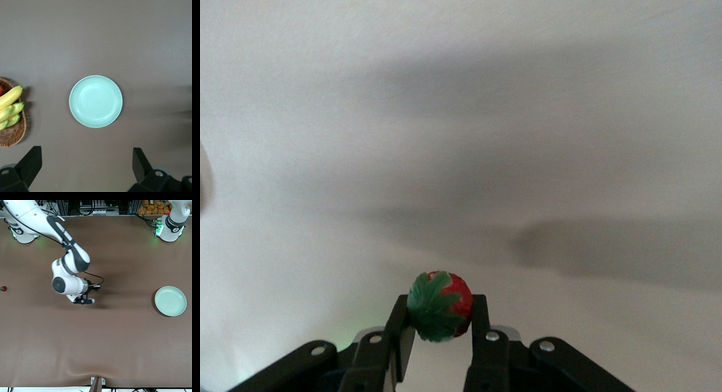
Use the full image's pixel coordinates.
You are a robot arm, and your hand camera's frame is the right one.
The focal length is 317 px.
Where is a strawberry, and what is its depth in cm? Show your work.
Position in the image: (440, 306)
Endpoints: (439, 271), (439, 342)
Size in the image = 342 - 271 = 71 px
True size: about 3.0 cm
Distance from the camera = focal length * true size / size in the image = 317 * 3.0 / 71 = 13.4 cm
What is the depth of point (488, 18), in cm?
15.2
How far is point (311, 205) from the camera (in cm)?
27.7
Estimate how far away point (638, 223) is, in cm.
16.9
